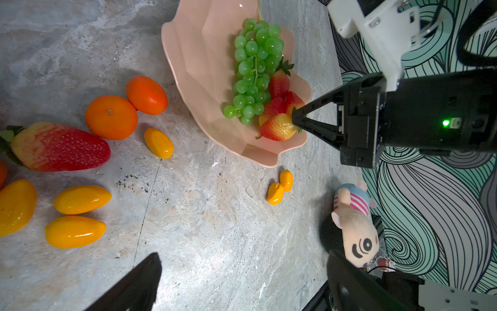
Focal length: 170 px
In the picture, would the red strawberry located at (50, 147) be moved right or left to get to the pink fruit bowl located at (197, 36)?
=> right
Would the fingertips stop short of being level with the red strawberry located at (50, 147) if the gripper moved 5 centimetres the way it points? True or false?
=> true
The pink fruit bowl located at (197, 36) doesn't move, so does the red strawberry located at (50, 147) have to travel farther from the camera or closer to the camera to get to it?
=> farther
Going by the picture alone, is the red strawberry located at (50, 147) up or down from the pink fruit bowl located at (197, 36)? One word.
=> down
